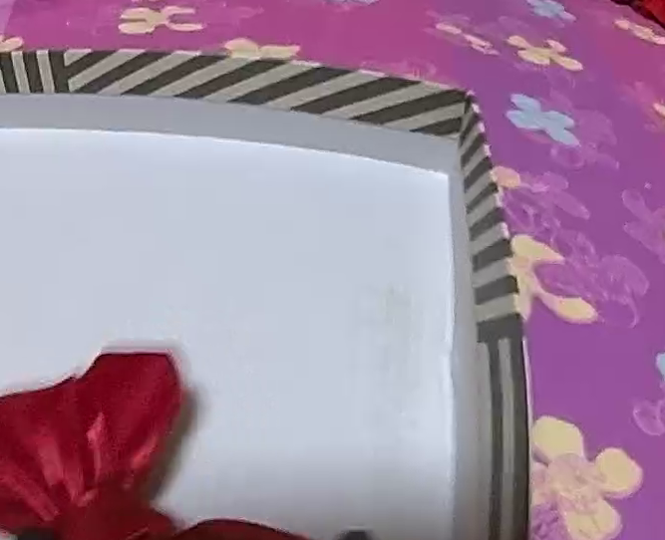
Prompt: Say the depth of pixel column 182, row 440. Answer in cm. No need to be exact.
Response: Maybe 14 cm.

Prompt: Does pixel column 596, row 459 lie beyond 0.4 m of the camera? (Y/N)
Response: N.

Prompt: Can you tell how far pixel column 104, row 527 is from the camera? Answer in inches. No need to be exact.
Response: That's 4 in.

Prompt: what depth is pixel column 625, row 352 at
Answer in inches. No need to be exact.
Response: It's about 7 in away.

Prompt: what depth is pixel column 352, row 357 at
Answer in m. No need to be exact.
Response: Roughly 0.16 m from the viewpoint.

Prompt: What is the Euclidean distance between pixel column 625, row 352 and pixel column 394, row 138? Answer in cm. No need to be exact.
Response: About 11 cm apart.

